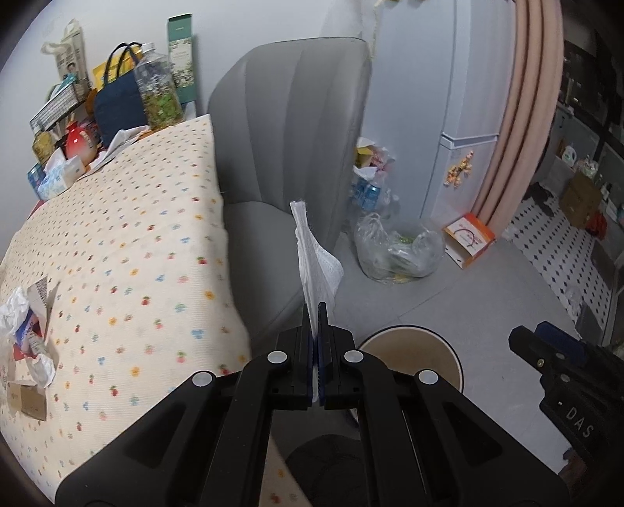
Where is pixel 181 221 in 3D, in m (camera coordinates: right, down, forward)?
(-0.121, -0.026, 0.199)

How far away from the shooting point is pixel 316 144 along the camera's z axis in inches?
17.85

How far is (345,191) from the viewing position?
1.368 ft

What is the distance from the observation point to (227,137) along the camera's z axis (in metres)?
0.584

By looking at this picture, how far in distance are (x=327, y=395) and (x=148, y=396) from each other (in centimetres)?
11.7

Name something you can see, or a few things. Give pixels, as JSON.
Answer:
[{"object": "white folded tissue sheet", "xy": [316, 269]}]

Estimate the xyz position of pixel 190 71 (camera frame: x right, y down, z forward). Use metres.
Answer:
(-0.421, -0.617, 0.582)

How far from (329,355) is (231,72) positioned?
70.4 centimetres

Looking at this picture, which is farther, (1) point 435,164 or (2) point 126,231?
(1) point 435,164

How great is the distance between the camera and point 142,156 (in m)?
0.330

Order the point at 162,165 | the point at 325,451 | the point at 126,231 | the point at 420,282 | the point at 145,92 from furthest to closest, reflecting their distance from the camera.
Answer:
the point at 420,282 > the point at 145,92 > the point at 162,165 > the point at 325,451 > the point at 126,231

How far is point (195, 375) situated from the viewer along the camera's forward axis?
2.56 inches

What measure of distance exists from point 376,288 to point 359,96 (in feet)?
2.609

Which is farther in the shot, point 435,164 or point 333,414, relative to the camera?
point 435,164

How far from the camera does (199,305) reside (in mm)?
145

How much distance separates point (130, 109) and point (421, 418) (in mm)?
721

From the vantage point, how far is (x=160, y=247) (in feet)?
0.585

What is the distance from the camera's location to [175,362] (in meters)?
0.115
